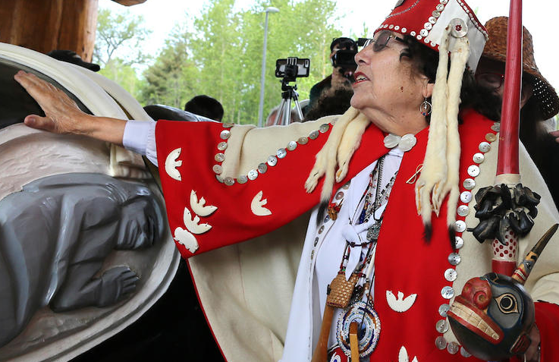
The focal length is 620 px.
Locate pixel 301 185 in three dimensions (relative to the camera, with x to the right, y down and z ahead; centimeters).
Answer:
(6, 1, 156)

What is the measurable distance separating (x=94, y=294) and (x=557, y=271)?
99 centimetres

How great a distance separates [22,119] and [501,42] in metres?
1.26

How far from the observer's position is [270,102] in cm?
2566

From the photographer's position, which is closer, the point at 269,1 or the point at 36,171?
the point at 36,171

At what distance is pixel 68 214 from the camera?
128 cm

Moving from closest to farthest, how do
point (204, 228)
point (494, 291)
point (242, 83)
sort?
1. point (494, 291)
2. point (204, 228)
3. point (242, 83)

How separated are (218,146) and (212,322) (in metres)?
0.46

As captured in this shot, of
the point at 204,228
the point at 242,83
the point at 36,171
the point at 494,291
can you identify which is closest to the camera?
the point at 494,291

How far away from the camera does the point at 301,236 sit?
1.77m

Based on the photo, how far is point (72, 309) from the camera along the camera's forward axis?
1313 millimetres

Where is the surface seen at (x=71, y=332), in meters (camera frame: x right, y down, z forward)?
(-0.44, 0.32, 1.33)

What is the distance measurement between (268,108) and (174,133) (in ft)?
76.3

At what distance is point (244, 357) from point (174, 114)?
815 mm

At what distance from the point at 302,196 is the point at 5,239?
2.24 ft

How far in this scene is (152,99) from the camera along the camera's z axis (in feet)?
101

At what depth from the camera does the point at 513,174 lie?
945 millimetres

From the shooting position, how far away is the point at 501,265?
0.99 metres

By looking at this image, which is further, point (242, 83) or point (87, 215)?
point (242, 83)

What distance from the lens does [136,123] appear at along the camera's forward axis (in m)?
1.50

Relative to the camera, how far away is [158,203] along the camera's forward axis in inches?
62.3

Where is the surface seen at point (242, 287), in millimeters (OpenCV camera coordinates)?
(-105, 301, 1762)

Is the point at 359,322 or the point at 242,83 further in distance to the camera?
the point at 242,83
